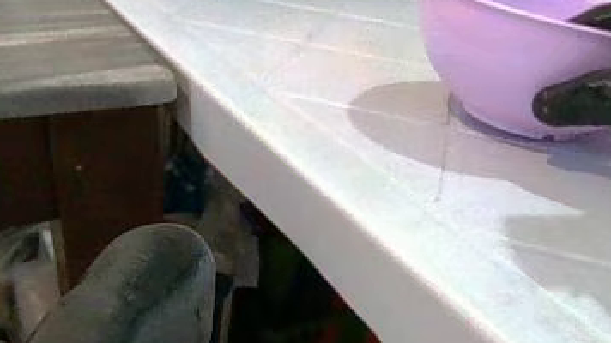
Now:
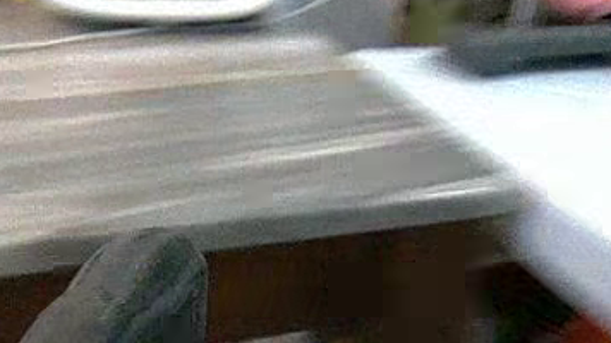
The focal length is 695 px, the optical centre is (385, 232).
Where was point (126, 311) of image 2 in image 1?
on the gripper
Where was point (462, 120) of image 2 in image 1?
[158, 24]
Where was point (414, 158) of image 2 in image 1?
[80, 53]
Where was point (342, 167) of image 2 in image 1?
out of view
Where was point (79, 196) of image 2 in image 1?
out of view
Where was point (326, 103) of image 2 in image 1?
[13, 6]
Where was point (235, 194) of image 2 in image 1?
out of view
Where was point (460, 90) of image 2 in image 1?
out of view
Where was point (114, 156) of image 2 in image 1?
out of view
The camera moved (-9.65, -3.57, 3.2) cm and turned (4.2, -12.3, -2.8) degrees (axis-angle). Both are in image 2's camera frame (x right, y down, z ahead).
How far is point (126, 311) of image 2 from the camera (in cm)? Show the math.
Same point in image 1: it moves with the camera, so can't triangulate
Depth ≈ 7.5 cm
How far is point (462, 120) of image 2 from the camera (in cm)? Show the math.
Same point in image 1: (158, 24)
Lens distortion: small
Corrected for the turn = (158, 24) rotated by (-4.2, 12.3, 2.8) degrees = (326, 80)
Disparity in x = 326 - 462 = -136 px
Pixels from centre = 326 - 385 = -59 px
Depth = (focal length × move right - pixels from centre × move ahead) / disparity = (695 × (-9.65) - (-59) × 3.2) / (-136) = (-6706.75 - (-188.8)) / (-136) = -6517.95 / (-136) = 47.9 cm
